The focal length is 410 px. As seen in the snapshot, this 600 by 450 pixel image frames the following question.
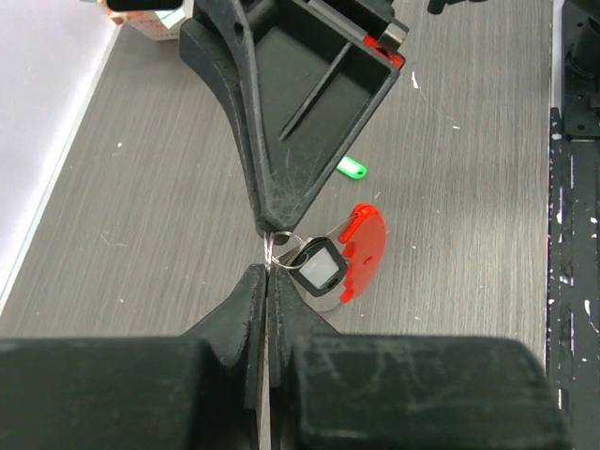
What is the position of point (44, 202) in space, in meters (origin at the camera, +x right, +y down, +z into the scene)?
(-0.422, -0.038, 0.638)

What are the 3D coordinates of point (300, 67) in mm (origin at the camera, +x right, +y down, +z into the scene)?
(0, -66, 169)

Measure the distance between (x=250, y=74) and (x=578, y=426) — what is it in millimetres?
406

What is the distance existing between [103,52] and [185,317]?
55.4 cm

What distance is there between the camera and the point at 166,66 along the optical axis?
0.678 meters

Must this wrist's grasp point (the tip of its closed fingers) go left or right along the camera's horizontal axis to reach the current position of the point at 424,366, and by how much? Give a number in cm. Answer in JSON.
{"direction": "right", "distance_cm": 2.3}

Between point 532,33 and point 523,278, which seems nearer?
point 523,278

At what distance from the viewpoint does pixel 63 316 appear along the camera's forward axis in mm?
545

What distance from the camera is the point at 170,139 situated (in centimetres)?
61.3

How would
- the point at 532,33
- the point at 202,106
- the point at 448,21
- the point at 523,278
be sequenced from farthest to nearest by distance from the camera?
1. the point at 202,106
2. the point at 448,21
3. the point at 532,33
4. the point at 523,278

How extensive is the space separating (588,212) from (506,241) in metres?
0.081

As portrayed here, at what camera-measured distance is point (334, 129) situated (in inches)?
6.50

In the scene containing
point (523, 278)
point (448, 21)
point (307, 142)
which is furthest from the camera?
point (448, 21)

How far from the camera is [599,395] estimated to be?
36.9cm

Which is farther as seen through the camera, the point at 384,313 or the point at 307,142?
the point at 384,313

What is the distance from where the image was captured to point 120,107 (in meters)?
0.671

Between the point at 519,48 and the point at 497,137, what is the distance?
0.425 feet

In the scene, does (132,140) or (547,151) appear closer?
(547,151)

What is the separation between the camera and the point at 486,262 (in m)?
0.434

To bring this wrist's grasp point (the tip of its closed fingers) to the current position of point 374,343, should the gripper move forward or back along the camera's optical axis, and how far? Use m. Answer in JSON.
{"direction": "back", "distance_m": 0.114}

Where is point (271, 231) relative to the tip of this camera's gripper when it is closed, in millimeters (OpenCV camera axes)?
(2, -16, 5)

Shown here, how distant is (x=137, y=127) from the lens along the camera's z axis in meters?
0.643

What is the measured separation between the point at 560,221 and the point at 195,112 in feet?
1.636

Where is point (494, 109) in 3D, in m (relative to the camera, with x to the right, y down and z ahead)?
(0.230, -0.137, 0.495)

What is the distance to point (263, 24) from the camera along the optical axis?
165 mm

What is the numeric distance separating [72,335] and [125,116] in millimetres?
358

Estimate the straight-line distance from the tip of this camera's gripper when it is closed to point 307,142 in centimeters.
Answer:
5.4
